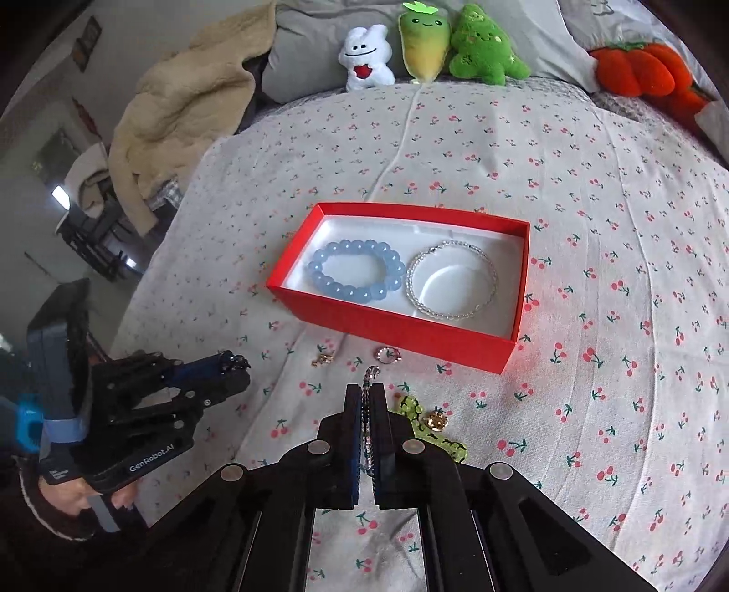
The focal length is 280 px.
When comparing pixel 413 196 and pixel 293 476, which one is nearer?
pixel 293 476

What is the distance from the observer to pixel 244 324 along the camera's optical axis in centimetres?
26.0

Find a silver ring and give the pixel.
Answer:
(387, 354)

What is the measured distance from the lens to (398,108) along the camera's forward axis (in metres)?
0.335

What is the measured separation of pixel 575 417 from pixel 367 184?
30.8 centimetres

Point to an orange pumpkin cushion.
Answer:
[643, 68]

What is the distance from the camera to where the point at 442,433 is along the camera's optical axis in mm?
170

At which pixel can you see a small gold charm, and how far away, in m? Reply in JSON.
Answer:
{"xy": [325, 359], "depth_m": 0.220}

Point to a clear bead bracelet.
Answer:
(450, 284)

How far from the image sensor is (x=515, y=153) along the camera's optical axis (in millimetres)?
252

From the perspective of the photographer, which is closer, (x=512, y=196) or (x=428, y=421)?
(x=428, y=421)

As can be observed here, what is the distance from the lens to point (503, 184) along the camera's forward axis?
9.52 inches

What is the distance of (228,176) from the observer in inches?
19.34

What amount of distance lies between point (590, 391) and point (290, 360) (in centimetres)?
23.5

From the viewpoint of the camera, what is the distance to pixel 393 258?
0.197 meters

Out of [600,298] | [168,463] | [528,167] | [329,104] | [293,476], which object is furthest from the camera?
[329,104]

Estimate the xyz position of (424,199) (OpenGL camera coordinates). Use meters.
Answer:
(0.059, 0.122, -0.262)

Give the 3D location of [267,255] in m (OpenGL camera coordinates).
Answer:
(-0.111, 0.074, -0.298)

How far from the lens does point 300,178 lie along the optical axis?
0.353m

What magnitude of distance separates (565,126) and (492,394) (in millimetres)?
359

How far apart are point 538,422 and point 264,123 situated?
2.160ft

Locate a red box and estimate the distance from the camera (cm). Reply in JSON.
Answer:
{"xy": [391, 318], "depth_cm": 16.4}

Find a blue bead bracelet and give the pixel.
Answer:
[356, 275]
